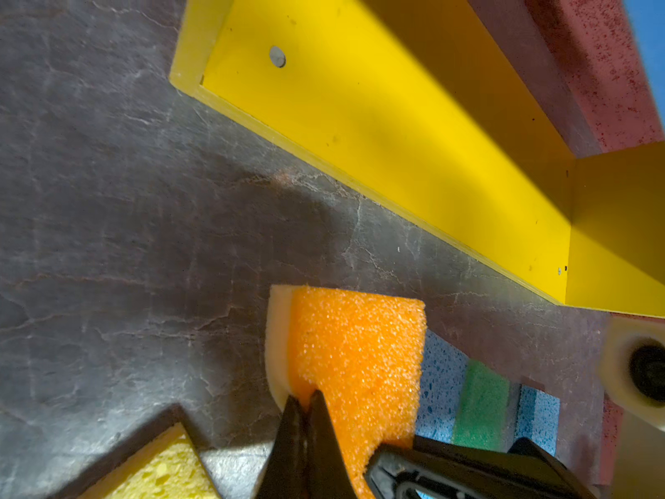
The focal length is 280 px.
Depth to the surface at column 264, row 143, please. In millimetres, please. It's roughly 155 mm from the lens.
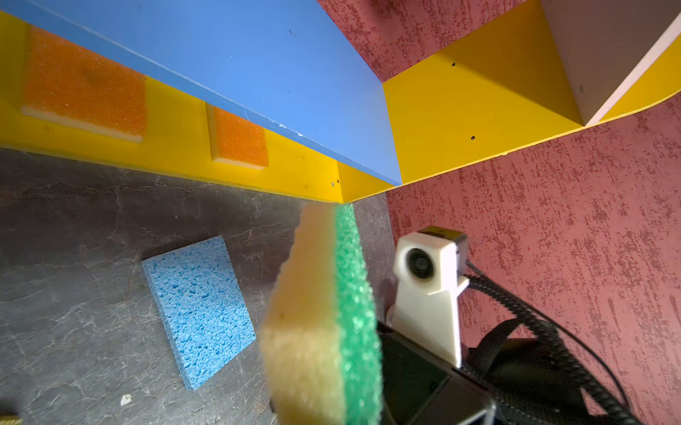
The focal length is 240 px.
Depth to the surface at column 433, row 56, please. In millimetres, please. It's roughly 428 mm from the lens.
